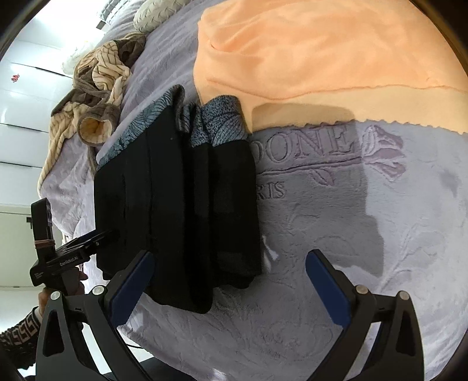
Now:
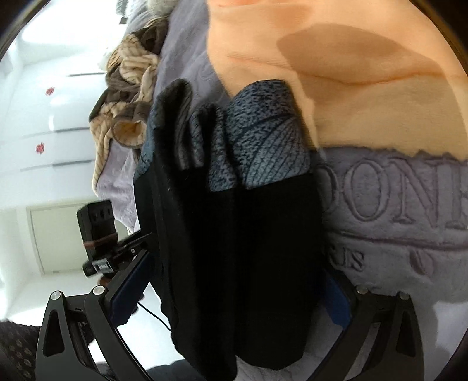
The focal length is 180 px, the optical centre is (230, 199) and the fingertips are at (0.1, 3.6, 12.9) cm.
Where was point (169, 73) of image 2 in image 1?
[147, 84]
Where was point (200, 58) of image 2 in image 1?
[183, 77]
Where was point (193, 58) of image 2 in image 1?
[174, 76]
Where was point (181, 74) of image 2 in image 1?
[158, 86]
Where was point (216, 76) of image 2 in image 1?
[193, 90]
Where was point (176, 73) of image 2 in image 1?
[153, 85]
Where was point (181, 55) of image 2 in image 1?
[162, 71]
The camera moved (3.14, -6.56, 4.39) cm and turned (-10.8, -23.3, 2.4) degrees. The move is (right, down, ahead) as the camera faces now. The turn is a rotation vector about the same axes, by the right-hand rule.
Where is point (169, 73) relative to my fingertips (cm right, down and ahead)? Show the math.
Match in image 1: (147, 84)
Lens distortion: too large to triangulate
Estimated depth: about 20.0 cm
Right of the camera: about -8.6 cm
Down from the camera: about -17.9 cm
From the fingertips = (right, down, depth) - fingertips = (-8.6, -17.9, 20.0) - (0.1, 3.6, 12.9) = (-8.7, -21.5, 7.1) cm
Would closing now pinch that exact spot? no
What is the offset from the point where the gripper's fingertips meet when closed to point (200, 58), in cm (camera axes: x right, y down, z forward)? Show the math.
Match in image 1: (183, 77)
Lens distortion: too large to triangulate
Estimated depth: about 12.7 cm
Right of the camera: about -2.7 cm
Down from the camera: about -13.0 cm
From the fingertips = (right, down, depth) - fingertips = (-2.7, -13.0, 12.7) - (0.1, 3.6, 12.9) = (-2.8, -16.6, -0.2) cm
Would closing now pinch that exact spot? no
